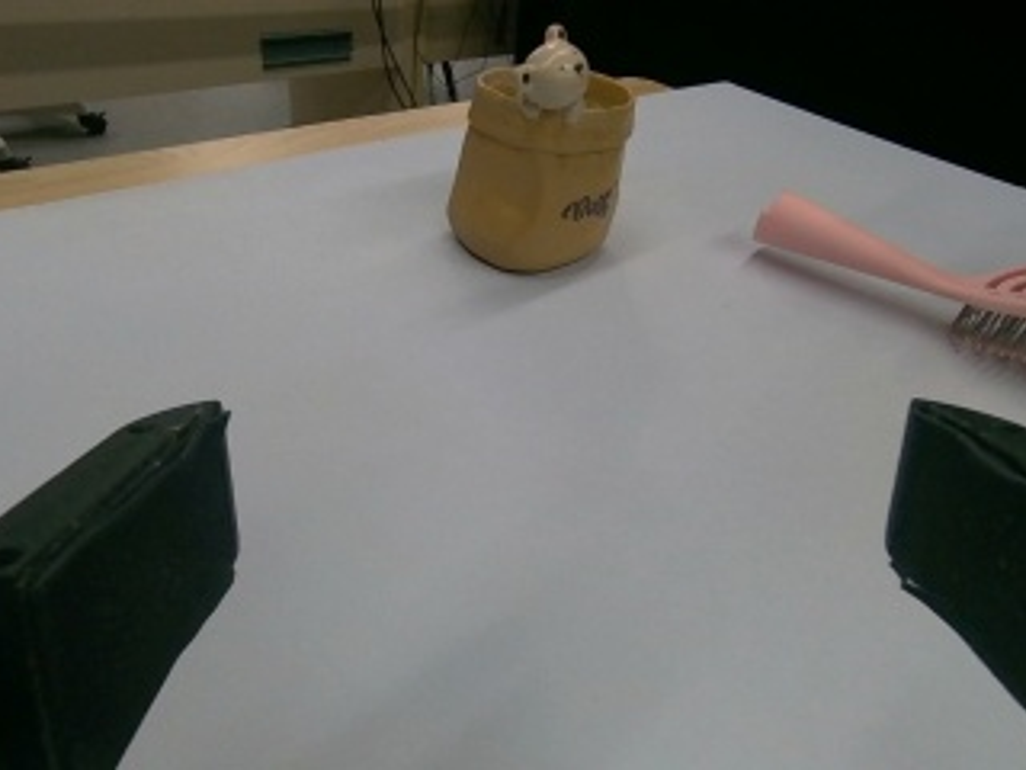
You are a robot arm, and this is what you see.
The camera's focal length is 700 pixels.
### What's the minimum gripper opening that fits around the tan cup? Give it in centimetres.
7.2 cm.

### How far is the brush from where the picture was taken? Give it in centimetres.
31.7 cm.

